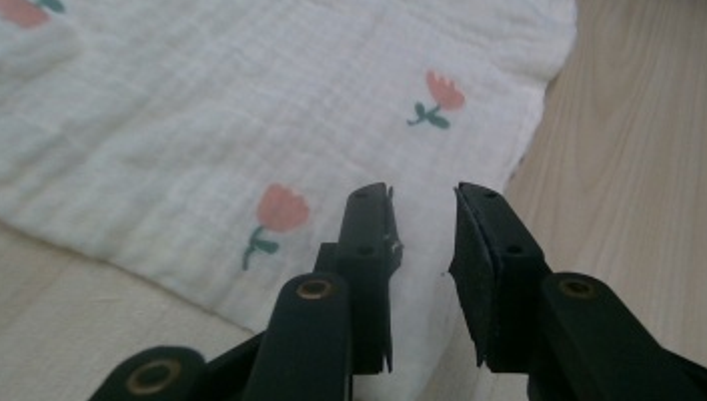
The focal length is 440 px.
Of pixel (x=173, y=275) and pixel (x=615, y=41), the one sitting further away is pixel (x=615, y=41).
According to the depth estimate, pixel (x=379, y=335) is 75 millimeters from the camera.
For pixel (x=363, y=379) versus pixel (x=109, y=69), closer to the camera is pixel (x=363, y=379).
